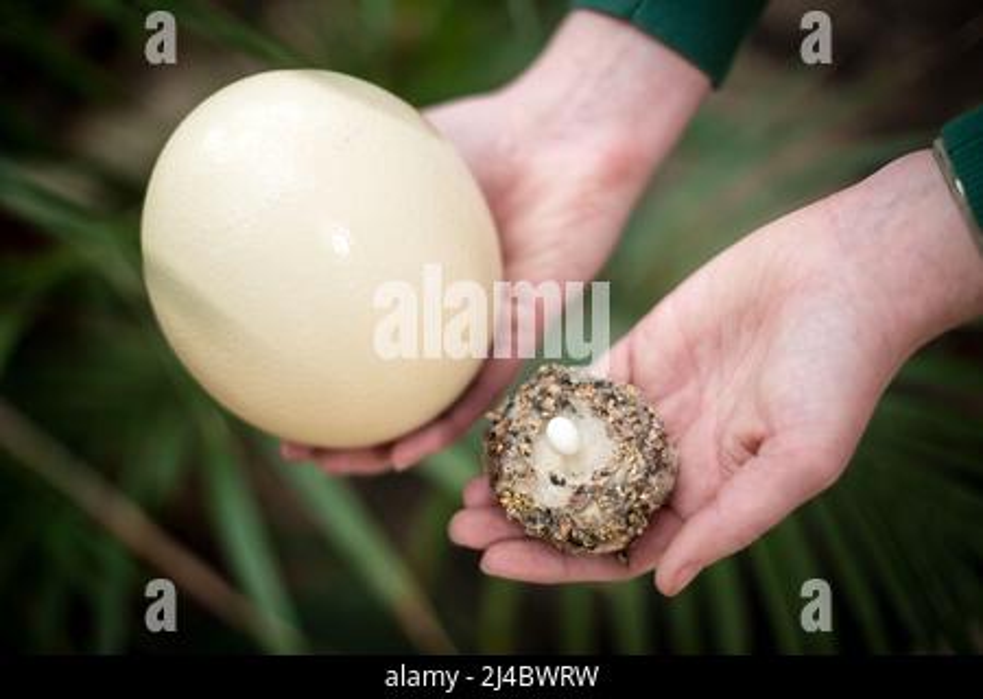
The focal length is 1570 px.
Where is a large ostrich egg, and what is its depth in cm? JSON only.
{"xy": [313, 254], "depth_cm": 56.7}
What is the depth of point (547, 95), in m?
0.709
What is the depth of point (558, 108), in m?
0.707
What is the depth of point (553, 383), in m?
0.593
